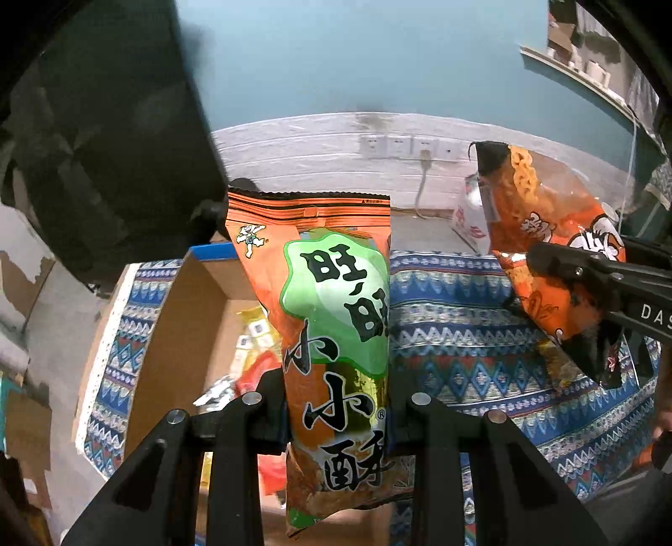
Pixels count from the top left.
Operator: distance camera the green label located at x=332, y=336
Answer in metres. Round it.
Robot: About 0.08 metres from the camera.
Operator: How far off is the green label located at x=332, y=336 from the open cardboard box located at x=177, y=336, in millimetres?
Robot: Just about 249 millimetres.
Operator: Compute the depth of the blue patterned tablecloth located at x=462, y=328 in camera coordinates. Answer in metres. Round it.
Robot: It's roughly 0.29 metres from the lens.
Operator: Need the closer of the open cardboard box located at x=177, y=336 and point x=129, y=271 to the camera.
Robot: The nearer one is the open cardboard box located at x=177, y=336.
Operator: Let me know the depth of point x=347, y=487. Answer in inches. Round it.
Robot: Around 3 inches.
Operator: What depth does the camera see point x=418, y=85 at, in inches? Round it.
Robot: Close to 22 inches.
